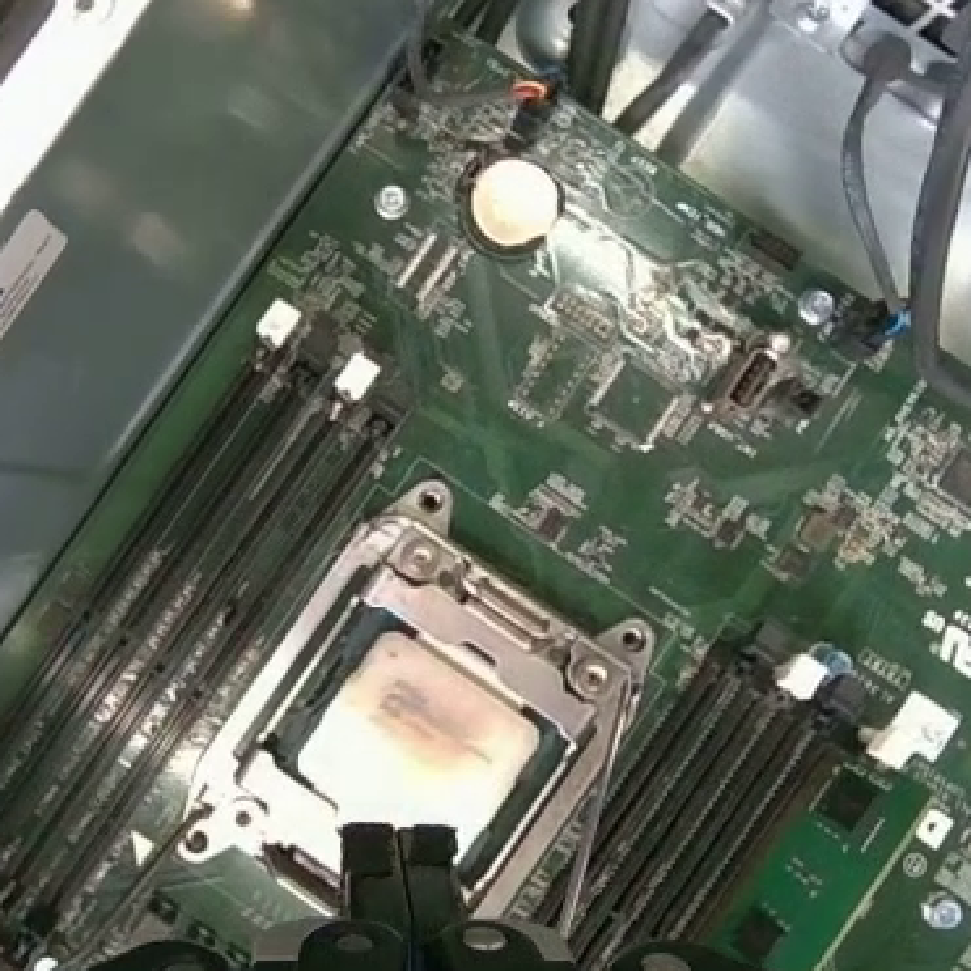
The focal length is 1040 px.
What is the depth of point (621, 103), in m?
0.257
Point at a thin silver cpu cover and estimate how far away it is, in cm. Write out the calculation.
Location: (511, 618)
Opposite edges: (275, 644), (556, 832)
Size in the image = √((556 - 275)² + (832 - 644)²) = 338 px
Actual size ≈ 7.6 cm
Depth = focal length × actual size / size in the image = 1040 × 7.6 / 338 = 23.4 cm
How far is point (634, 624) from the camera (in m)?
0.236
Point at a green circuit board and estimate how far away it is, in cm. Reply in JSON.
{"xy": [655, 396], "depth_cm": 23.9}
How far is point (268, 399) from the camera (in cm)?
23.8
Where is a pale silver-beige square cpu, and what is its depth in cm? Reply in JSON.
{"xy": [406, 736], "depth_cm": 22.8}
